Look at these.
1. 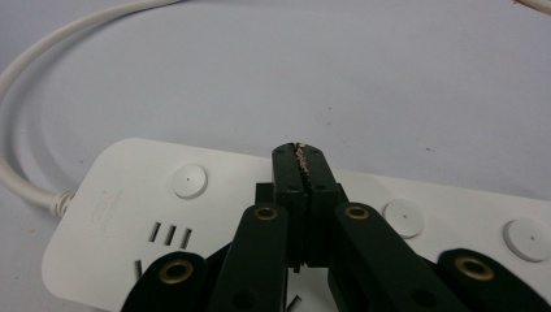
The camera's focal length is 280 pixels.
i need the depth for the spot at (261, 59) 19.2 centimetres
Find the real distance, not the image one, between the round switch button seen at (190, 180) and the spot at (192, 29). 14.7 centimetres
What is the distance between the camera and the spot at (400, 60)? 18.5 centimetres
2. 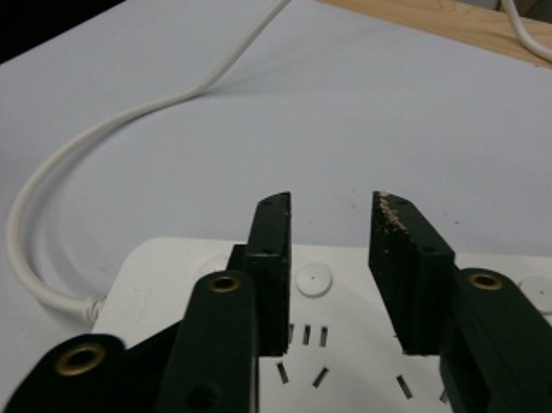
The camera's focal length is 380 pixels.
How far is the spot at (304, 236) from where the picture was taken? 20.1 centimetres
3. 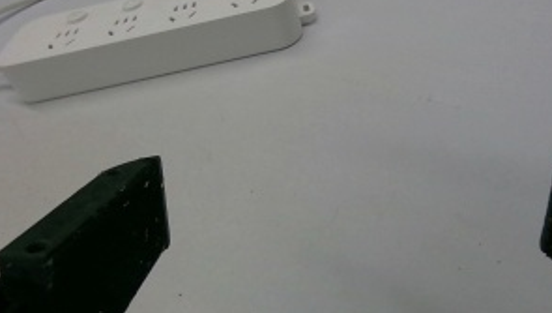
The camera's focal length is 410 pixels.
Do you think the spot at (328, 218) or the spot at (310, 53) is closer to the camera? The spot at (328, 218)
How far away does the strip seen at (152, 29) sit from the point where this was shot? 26.4 centimetres
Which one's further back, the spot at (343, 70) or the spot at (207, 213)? The spot at (343, 70)
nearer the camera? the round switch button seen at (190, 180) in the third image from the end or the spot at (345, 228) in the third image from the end The spot at (345, 228) in the third image from the end
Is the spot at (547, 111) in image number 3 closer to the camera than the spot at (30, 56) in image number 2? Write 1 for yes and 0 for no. 1
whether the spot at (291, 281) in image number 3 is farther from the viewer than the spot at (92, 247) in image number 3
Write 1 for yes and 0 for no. 1
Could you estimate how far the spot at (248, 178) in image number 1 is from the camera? 11.5 centimetres
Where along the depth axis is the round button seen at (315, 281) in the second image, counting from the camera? 14.9 centimetres
